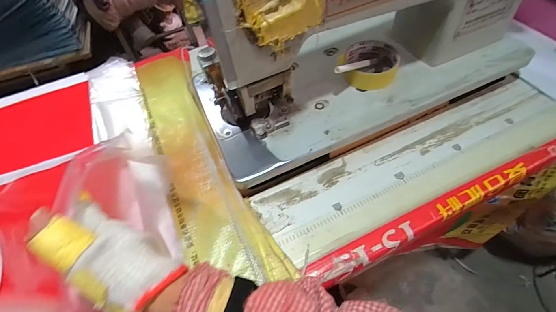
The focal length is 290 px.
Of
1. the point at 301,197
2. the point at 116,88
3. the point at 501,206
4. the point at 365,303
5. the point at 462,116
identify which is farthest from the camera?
the point at 501,206

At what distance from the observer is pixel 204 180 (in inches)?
15.63

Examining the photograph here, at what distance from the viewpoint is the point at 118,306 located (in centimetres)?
20.5

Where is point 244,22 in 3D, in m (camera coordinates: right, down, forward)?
(-0.032, -0.129, 0.281)

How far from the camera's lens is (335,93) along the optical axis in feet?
1.449

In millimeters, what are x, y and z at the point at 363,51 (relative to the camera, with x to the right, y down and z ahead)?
(138, -169, 474)

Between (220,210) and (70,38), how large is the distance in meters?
1.481

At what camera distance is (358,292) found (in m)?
0.999

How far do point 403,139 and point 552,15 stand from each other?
36.9 cm

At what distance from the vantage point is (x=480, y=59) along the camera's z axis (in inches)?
17.70

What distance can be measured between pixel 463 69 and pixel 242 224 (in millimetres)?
397

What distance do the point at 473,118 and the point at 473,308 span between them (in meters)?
0.879

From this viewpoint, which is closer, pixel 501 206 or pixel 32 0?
pixel 501 206

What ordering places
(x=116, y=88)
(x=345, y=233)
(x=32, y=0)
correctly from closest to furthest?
(x=345, y=233), (x=116, y=88), (x=32, y=0)

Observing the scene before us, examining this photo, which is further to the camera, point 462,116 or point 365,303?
point 462,116

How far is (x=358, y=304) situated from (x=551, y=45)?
24.30 inches

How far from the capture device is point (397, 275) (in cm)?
109.9

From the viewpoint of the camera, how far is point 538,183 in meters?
0.589

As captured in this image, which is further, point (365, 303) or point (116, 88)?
point (116, 88)

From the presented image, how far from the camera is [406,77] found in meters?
0.440

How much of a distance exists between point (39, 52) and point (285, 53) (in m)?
1.542

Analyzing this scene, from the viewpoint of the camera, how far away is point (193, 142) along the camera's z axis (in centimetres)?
43.8

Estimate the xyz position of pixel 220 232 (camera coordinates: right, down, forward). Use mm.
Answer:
(-71, 94, 359)
